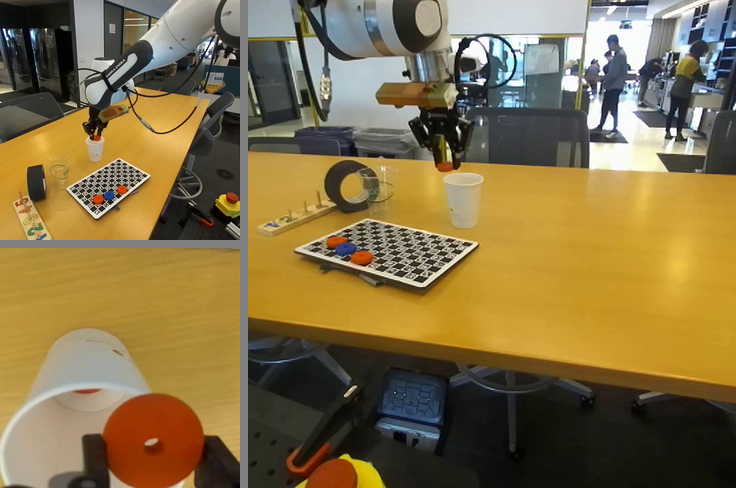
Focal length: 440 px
How far back from the lens is the orange disc near column 153, row 416? Tell me briefly. Maybe 16.0 centimeters.
How far back from the lens is pixel column 30, row 297? Tell me briefly. Maybe 27.9 centimeters.
How far back from the lens is pixel column 13, row 356? Tell me briefly. Maybe 29.4 centimeters.
How far back from the lens is pixel column 126, row 409? Tell me briefly. Maybe 16.0 centimeters.
How far back from the lens is pixel column 57, row 277? Tell me briefly. Maybe 27.5 centimeters.
How far back from the lens is pixel column 91, row 484? Tell me briefly. Maybe 12.4 centimeters.
